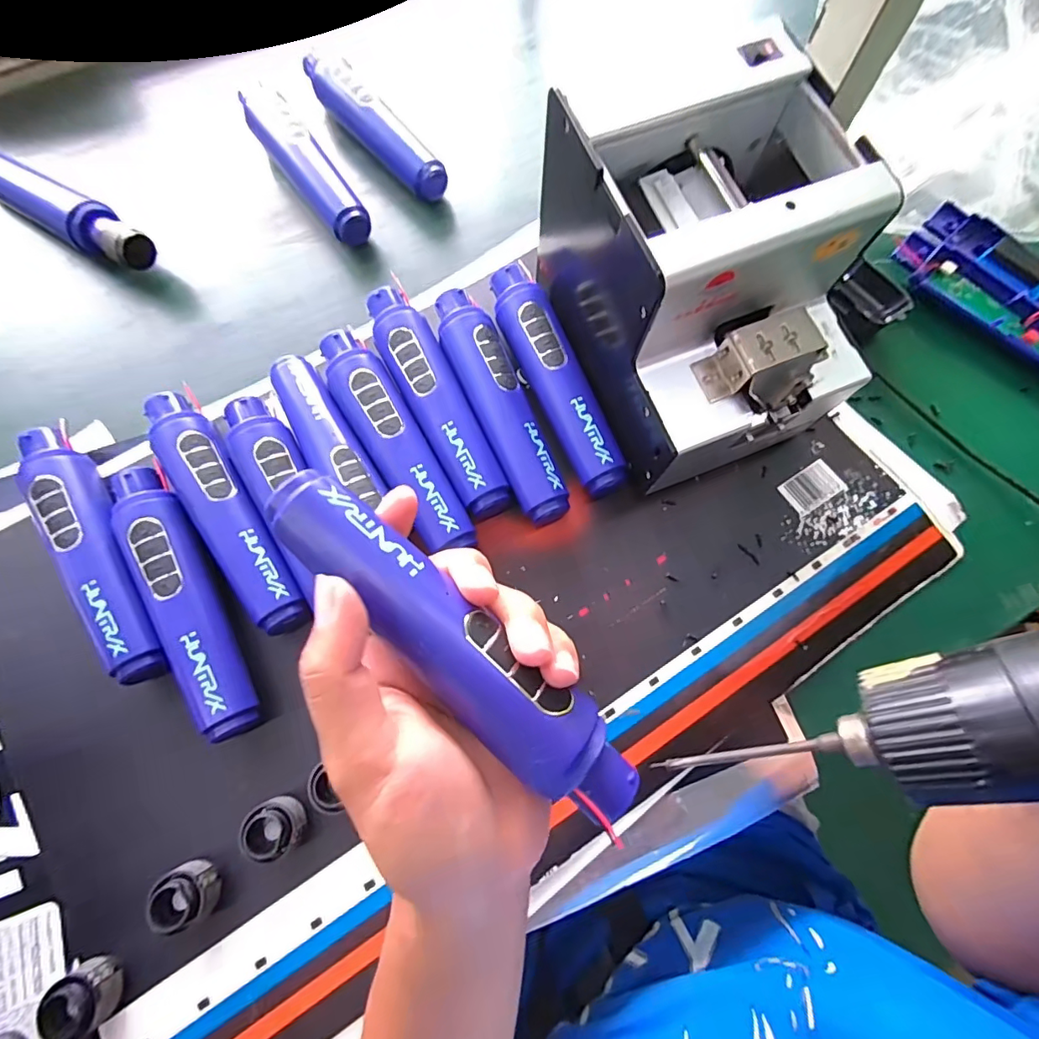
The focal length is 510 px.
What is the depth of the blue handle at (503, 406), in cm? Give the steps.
Edges: (446, 291), (556, 520)
True size ≈ 17.2 cm
Size in the image = √((556 - 446)² + (520 - 291)²) = 254 px
Distance from the camera = focal length · true size / size in the image = 510 · 17.2 / 254 = 34.5 cm
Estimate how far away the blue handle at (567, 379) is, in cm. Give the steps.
Edges: (501, 268), (610, 491)
True size ≈ 17.0 cm
Size in the image = √((610 - 501)² + (491 - 268)²) = 248 px
Distance from the camera = focal length · true size / size in the image = 510 · 17.0 / 248 = 35.0 cm
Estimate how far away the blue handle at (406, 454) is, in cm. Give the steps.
Edges: (329, 333), (459, 546)
True size ≈ 16.5 cm
Size in the image = √((459 - 329)² + (546 - 333)²) = 250 px
Distance from the camera = focal length · true size / size in the image = 510 · 16.5 / 250 = 33.7 cm
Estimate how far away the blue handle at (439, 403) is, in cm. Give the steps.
Edges: (377, 290), (500, 513)
True size ≈ 17.2 cm
Size in the image = √((500 - 377)² + (513 - 290)²) = 255 px
Distance from the camera = focal length · true size / size in the image = 510 · 17.2 / 255 = 34.4 cm
